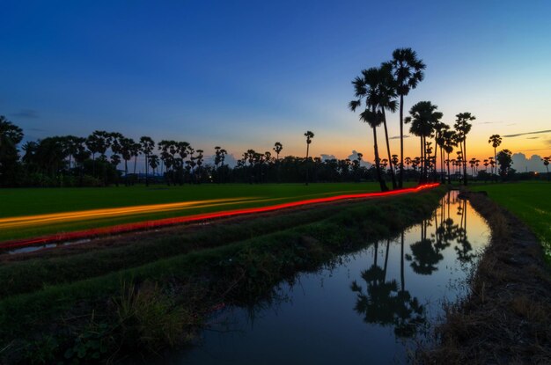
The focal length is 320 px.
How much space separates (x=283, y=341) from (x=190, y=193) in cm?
4924

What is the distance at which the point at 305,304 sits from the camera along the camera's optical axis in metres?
8.48

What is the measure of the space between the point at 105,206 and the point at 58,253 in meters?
20.5

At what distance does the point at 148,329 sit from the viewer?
596 cm

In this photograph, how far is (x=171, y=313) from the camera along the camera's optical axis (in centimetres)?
641

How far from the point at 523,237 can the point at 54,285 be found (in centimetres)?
1832

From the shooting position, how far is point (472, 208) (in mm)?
34125

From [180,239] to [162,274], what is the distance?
14.6 ft

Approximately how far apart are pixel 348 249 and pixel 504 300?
855 cm

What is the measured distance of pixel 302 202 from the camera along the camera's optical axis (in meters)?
31.3

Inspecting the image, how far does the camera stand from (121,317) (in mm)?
6098

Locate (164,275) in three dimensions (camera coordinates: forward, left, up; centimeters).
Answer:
(809, 283, -237)

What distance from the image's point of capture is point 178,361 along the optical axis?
5730 mm

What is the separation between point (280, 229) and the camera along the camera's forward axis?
16422 mm

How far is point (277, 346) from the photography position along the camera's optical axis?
250 inches

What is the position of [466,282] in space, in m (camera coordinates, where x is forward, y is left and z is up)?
(9.29, -5.58, -2.93)

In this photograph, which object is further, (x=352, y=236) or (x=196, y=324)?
(x=352, y=236)

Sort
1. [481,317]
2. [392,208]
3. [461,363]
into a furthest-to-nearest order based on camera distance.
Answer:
[392,208] → [481,317] → [461,363]

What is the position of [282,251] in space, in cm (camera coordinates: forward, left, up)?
(1179, -24, -257)

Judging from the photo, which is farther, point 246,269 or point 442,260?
point 442,260

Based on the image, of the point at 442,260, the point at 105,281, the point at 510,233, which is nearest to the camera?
the point at 105,281

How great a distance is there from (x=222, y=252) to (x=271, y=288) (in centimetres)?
188

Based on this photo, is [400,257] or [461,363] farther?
[400,257]
